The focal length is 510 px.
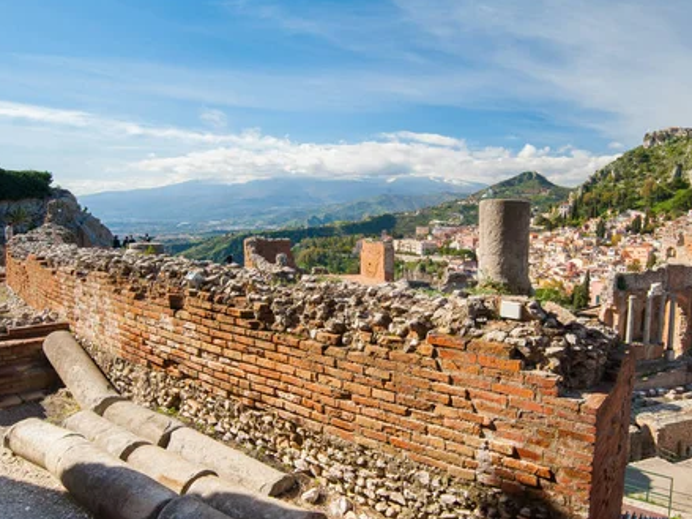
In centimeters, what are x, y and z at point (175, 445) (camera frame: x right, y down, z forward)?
(-166, 183, 515)

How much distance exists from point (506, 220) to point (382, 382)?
15.0ft

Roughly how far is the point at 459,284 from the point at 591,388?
494 inches

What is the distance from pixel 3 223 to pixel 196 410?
120ft

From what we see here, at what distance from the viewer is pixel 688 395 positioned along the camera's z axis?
21093 millimetres

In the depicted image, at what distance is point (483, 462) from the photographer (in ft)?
12.1

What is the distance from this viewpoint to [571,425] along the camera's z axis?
10.9ft

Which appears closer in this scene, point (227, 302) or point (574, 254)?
point (227, 302)

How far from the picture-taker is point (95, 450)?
4.73m

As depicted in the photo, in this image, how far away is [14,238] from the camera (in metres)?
14.5

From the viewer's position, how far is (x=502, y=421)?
142 inches

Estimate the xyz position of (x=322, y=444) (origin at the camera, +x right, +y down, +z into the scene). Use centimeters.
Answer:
(-21, 168, 467)

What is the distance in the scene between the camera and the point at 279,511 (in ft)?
12.2

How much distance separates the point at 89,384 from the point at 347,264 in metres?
71.0

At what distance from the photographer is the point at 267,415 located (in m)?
5.14

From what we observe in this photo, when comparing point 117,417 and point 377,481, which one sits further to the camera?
point 117,417

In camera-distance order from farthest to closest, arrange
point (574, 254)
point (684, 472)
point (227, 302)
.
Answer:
point (574, 254), point (684, 472), point (227, 302)

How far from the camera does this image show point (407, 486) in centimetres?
412

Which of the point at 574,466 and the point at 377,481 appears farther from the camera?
the point at 377,481

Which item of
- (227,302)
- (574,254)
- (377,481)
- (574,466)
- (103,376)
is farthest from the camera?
(574,254)

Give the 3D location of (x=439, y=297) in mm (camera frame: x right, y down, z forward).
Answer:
(844, 344, 4571)

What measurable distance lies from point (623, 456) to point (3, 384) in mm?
7331

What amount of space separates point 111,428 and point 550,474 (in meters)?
4.20
